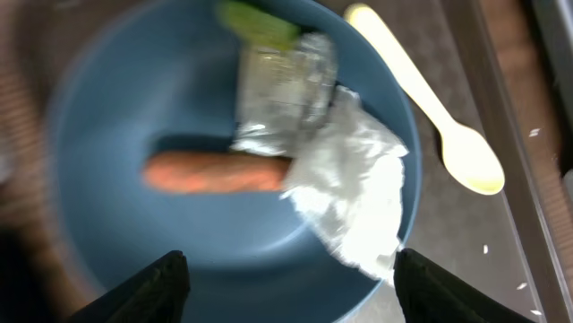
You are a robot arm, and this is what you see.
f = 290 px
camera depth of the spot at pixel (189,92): 19.3 cm
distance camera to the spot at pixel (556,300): 21.2 cm
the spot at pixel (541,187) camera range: 21.2 cm
